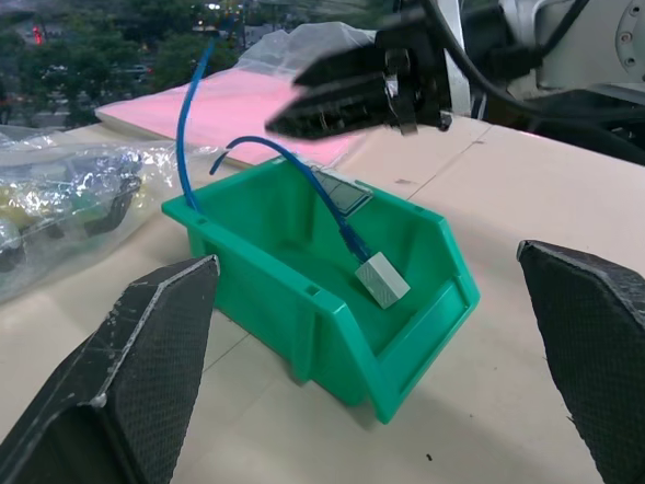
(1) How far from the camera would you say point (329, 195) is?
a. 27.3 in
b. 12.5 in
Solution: b.
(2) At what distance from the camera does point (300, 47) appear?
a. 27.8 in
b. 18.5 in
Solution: a.
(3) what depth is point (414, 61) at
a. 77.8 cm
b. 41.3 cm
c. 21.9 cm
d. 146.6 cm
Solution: c.
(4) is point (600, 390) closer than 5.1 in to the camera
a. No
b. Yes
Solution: b.
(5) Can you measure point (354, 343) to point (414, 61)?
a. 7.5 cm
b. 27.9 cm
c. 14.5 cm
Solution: c.
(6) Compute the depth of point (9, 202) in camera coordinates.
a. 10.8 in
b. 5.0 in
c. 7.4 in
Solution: a.
